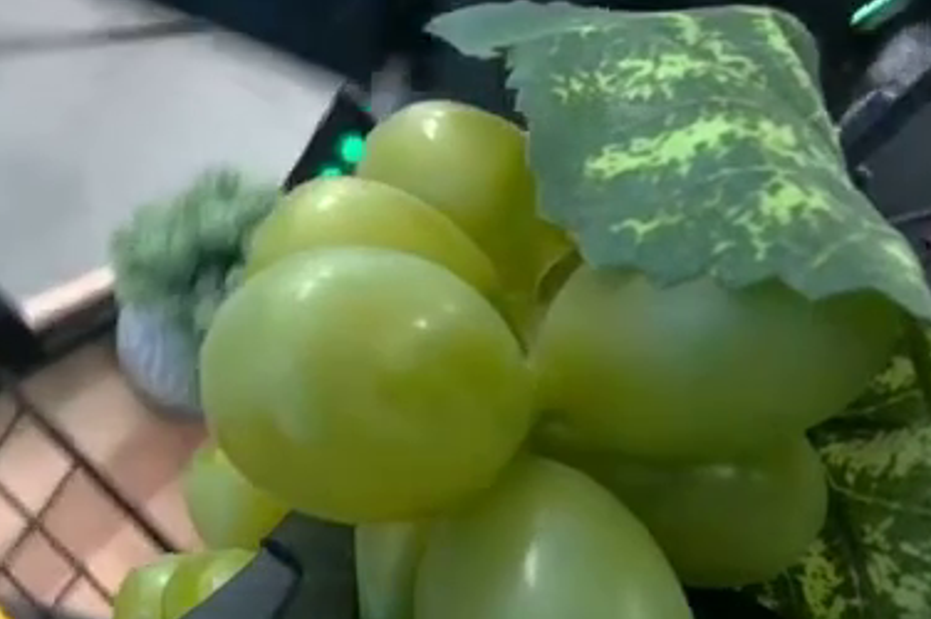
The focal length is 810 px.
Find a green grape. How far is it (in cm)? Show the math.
Pixel: (521, 389)
Edge pixels: (201, 385), (533, 385)
Span in the image = 533 - 201 = 332 px
Physical span ~ 2.9 cm
Depth = focal length * physical span / span in the image = 810 * 2.9 / 332 = 7.1 cm
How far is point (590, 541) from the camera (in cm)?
6.2
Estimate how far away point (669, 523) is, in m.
0.070
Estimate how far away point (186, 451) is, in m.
0.479
